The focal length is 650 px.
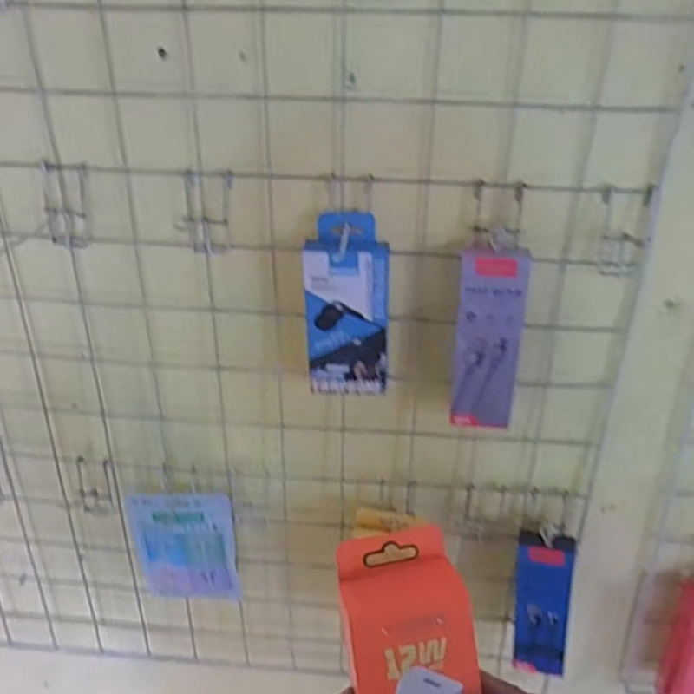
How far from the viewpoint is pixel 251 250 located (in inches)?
20.87

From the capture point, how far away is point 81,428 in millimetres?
662

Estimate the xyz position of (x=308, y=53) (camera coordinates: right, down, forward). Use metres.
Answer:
(-0.027, -0.207, 0.460)

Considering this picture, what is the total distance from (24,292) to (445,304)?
1.223 feet

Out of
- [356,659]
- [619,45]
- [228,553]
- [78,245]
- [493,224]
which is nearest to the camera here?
[356,659]

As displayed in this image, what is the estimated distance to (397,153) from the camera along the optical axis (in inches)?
19.14

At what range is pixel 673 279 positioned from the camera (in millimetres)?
518

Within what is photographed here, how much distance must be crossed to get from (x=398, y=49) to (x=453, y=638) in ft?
1.223

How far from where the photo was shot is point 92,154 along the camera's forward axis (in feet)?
1.692

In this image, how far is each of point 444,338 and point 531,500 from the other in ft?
0.632

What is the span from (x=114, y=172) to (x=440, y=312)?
0.284 m

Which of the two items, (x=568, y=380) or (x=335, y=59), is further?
(x=568, y=380)

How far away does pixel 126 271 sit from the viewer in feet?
1.825

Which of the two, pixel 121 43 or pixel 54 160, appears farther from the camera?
pixel 54 160

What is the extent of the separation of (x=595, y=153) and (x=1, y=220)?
0.480m

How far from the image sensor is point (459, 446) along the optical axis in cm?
59.6

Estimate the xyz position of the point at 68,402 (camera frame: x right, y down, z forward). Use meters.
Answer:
(-0.273, 0.054, 0.641)

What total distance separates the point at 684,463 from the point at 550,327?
18.5 cm

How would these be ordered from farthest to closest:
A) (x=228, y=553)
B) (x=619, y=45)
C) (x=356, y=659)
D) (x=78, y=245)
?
(x=228, y=553)
(x=78, y=245)
(x=619, y=45)
(x=356, y=659)

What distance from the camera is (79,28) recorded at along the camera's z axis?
469 millimetres

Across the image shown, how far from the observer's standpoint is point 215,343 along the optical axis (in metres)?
0.581

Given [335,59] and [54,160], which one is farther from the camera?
[54,160]

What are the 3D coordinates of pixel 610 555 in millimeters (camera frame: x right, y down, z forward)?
(262, 207, 650)
